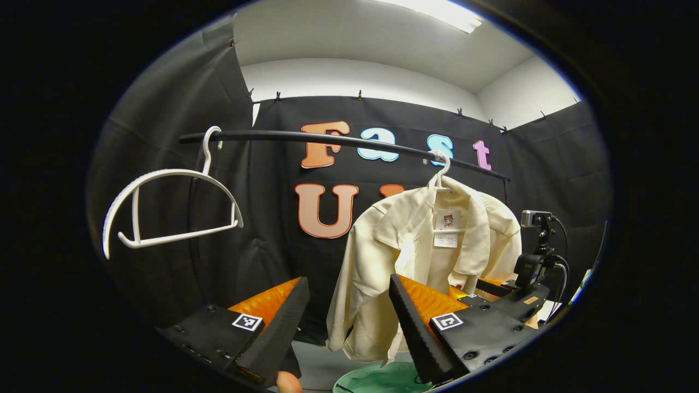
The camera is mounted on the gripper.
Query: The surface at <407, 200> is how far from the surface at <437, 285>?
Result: Somewhere around 21.5cm.
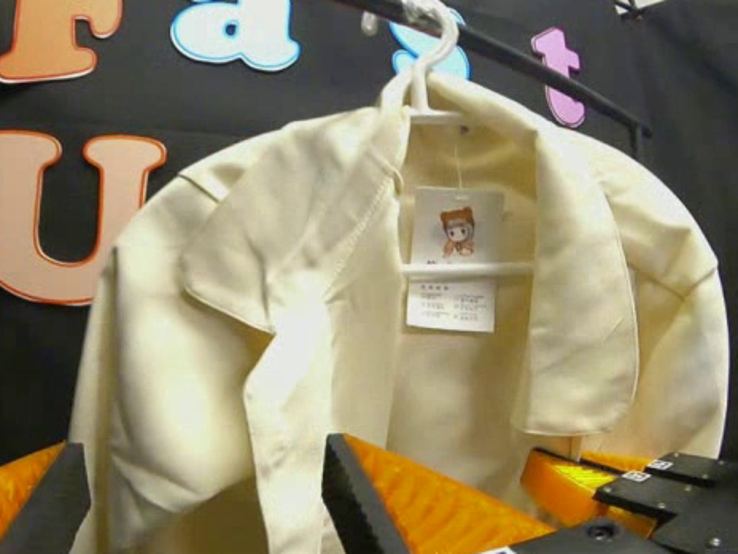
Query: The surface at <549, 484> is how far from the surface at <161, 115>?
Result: Somewhere around 68.7cm.
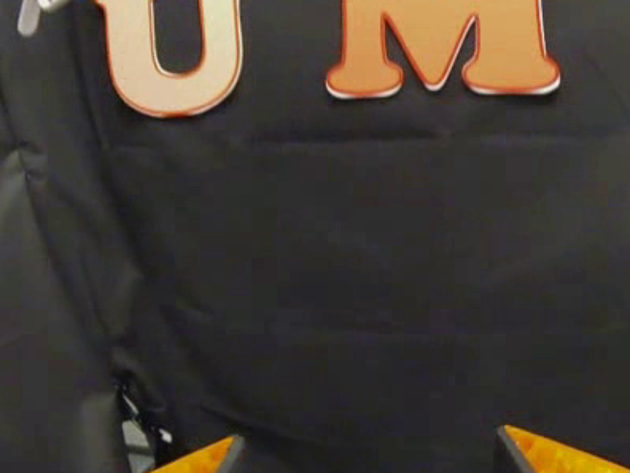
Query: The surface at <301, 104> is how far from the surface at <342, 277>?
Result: Somewhere around 35.6cm.
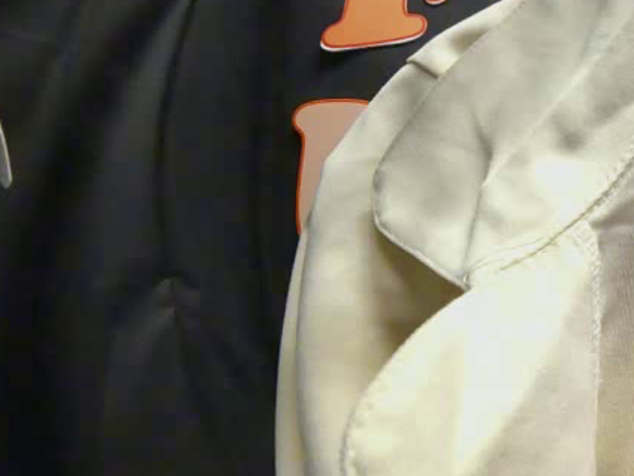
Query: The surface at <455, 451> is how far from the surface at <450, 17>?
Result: Somewhere around 68.3cm.
